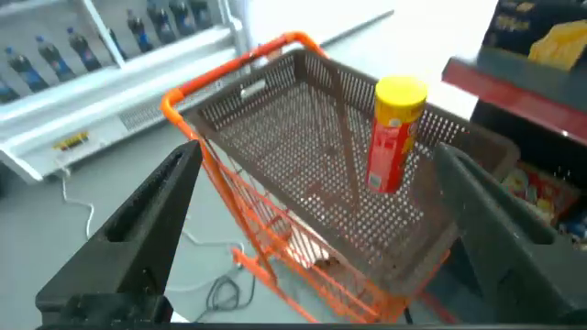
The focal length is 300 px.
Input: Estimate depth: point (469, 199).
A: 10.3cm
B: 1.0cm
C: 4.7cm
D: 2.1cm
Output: A
